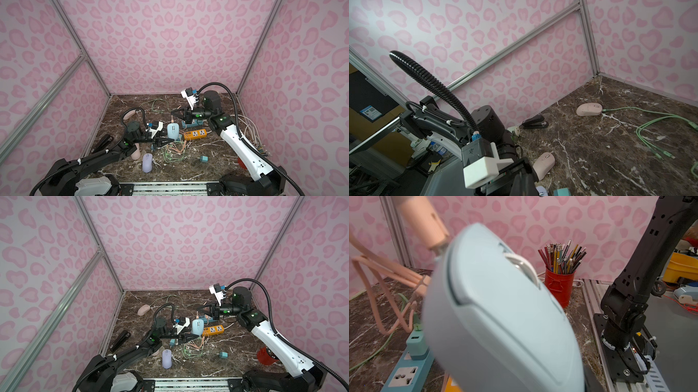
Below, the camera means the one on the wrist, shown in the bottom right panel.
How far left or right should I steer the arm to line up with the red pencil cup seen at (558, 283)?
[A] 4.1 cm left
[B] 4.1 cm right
[B]
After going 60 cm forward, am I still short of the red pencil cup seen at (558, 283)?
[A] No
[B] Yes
[A]
